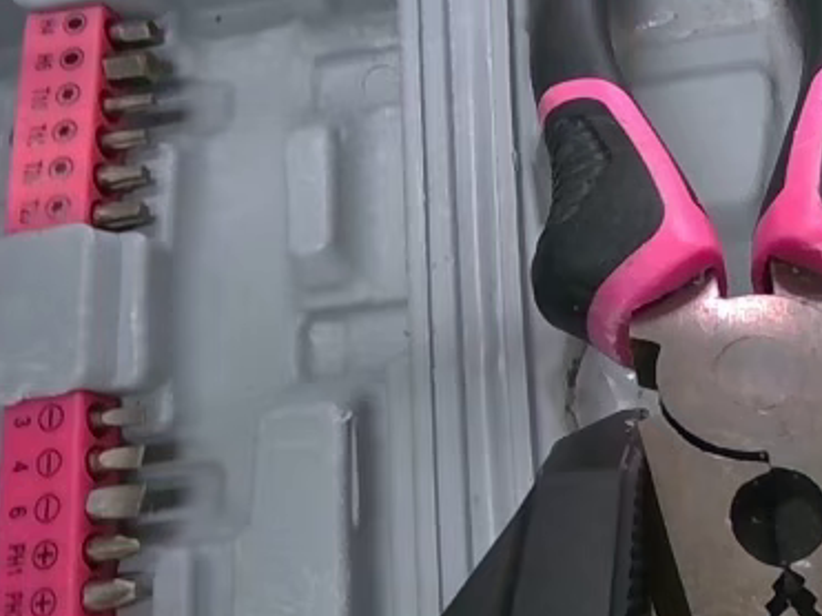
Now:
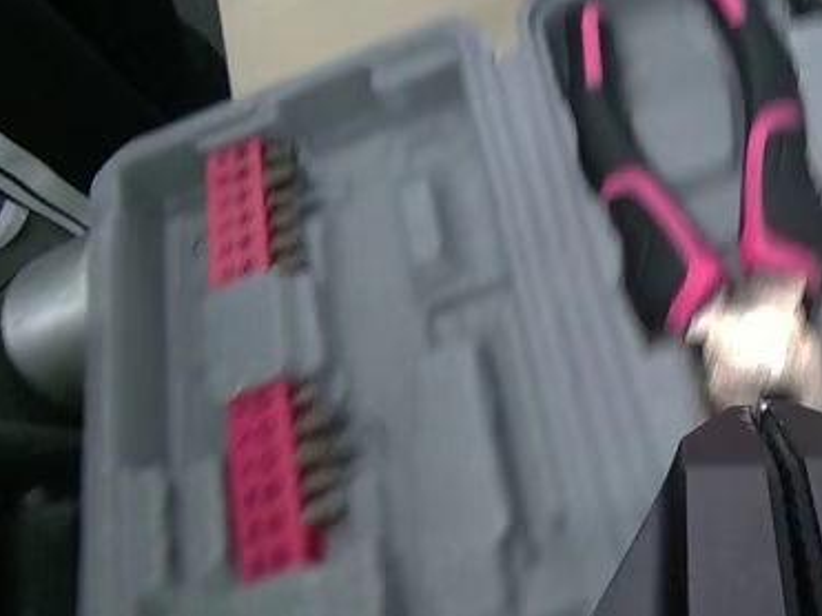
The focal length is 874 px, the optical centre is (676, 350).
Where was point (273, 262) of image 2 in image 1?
[97, 206]
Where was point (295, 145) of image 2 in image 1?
[158, 22]
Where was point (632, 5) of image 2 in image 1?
out of view
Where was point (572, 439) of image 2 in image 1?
[456, 585]
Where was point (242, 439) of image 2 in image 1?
[17, 467]
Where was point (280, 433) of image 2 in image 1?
[70, 469]
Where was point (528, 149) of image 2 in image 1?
[475, 119]
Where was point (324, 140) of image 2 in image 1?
[203, 20]
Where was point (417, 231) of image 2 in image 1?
[305, 200]
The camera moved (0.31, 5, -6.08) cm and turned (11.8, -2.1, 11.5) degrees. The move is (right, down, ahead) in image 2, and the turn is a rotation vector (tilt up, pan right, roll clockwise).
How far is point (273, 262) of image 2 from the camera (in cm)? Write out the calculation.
In image 1: (97, 206)
Lens distortion: too large to triangulate
Depth ≈ 22.4 cm
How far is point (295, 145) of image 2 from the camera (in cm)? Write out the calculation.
In image 1: (158, 22)
Lens distortion: small
Without the rotation = (158, 22) rotated by (-11.8, 2.1, -11.5) degrees = (186, 316)
Disparity in y = 316 − 145 = 171 px
Pixels from centre = 316 − 350 = -34 px
Depth = (focal length × move down − pixels from centre × move ahead) ÷ disparity = (874 × 5 − (-34) × (-6.08)) ÷ 171 = (4370 − 206.72) ÷ 171 = 4163.28 ÷ 171 = 24.3 cm
